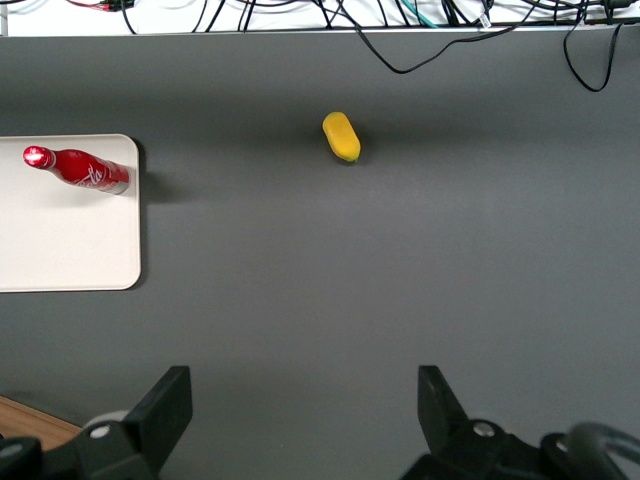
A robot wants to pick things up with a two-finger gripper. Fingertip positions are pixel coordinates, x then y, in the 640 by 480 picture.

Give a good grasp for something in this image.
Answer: [[324, 148], [357, 132]]

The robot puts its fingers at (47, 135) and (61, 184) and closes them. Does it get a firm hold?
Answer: Yes

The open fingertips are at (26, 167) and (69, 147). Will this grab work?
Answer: Yes

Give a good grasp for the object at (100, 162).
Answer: [[48, 176], [59, 148]]

